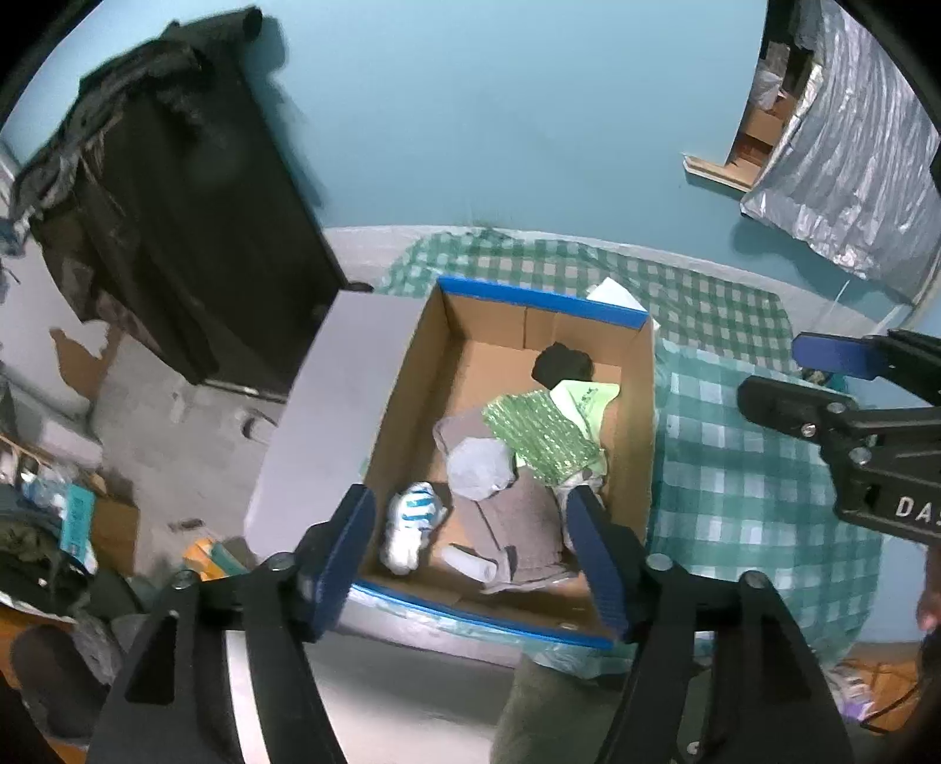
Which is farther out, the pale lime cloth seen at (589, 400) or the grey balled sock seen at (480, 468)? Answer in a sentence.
In this photo, of the pale lime cloth seen at (589, 400) and the grey balled sock seen at (480, 468), the more distant one is the pale lime cloth.
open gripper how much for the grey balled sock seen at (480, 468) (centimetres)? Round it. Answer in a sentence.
A gripper closing on the grey balled sock seen at (480, 468) needs an opening of about 6 cm.
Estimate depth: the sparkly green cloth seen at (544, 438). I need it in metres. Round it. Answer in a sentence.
The distance between the lens and the sparkly green cloth seen at (544, 438) is 0.33 m.
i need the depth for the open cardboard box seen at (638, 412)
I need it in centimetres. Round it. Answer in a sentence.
The open cardboard box seen at (638, 412) is at a depth of 32 cm.
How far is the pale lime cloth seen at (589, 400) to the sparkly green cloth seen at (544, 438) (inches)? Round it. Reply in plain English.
Straight-line distance, the pale lime cloth seen at (589, 400) to the sparkly green cloth seen at (544, 438): 4 in.
